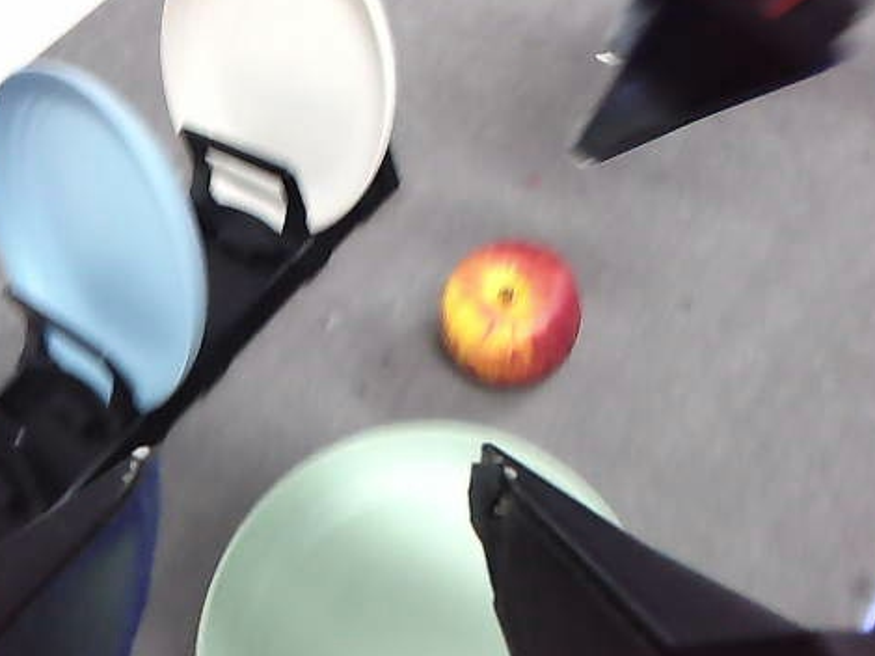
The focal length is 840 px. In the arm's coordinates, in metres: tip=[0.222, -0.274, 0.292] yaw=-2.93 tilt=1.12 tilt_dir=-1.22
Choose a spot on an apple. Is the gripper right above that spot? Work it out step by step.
Apple: pixel (509, 314)
Going straight down, the gripper lands: below the image
Gap right in the image: about 0.036 m
Gap up in the image: about 0.212 m
Image right, in the arm's axes = (cos(yaw), sin(yaw)) = (cos(-2.93), sin(-2.93)) = (-0.978, -0.210)
Image up, in the arm's axes = (-sin(yaw), cos(yaw)) = (0.210, -0.978)
Move = gap right * image right + gap up * image up = 0.036 * (-0.978, -0.210) + 0.212 * (0.210, -0.978) = (0.009, -0.215) m
Target = tip + move = (0.222, -0.274) + (0.009, -0.215) = (0.231, -0.489) m
Length of the move = sqrt(0.009^2 + (-0.215)^2) = 0.215 m
Lined up (within 0.02 m)? 0.215 >= 0.02, so no
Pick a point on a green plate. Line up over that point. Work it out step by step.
Green plate: pixel (360, 604)
Going straight down, the gripper lands: below the image
Gap right in the image: about -0.060 m
Gap up in the image: about 0.102 m
Image right, in the arm's axes = (cos(yaw), sin(yaw)) = (cos(-2.93), sin(-2.93)) = (-0.978, -0.210)
Image up, in the arm's axes = (-sin(yaw), cos(yaw)) = (0.210, -0.978)
Move = gap right * image right + gap up * image up = -0.060 * (-0.978, -0.210) + 0.102 * (0.210, -0.978) = (0.080, -0.087) m
Target = tip + move = (0.222, -0.274) + (0.080, -0.087) = (0.302, -0.361) m
Length of the move = sqrt(0.080^2 + (-0.087)^2) = 0.118 m
Lined up to begin with (within 0.02 m)? 0.118 >= 0.02, so no
